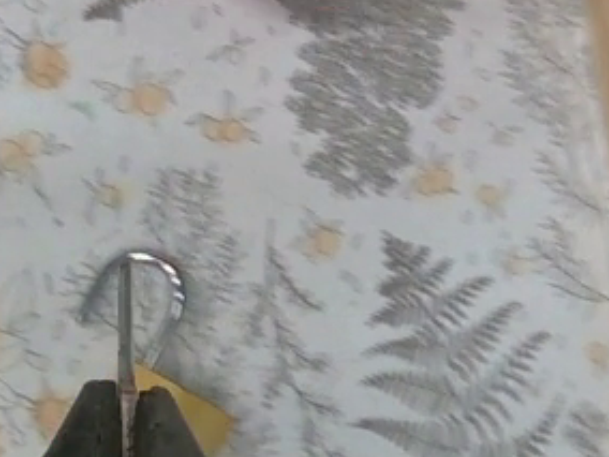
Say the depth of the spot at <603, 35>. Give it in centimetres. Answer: ~44.8 centimetres
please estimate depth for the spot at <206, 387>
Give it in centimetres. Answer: ~37.5 centimetres
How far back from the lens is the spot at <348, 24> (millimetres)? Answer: ~413 millimetres
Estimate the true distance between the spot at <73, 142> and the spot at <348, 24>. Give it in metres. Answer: ~0.130 metres
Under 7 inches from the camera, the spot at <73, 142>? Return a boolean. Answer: False
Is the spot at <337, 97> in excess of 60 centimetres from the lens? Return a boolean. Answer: False
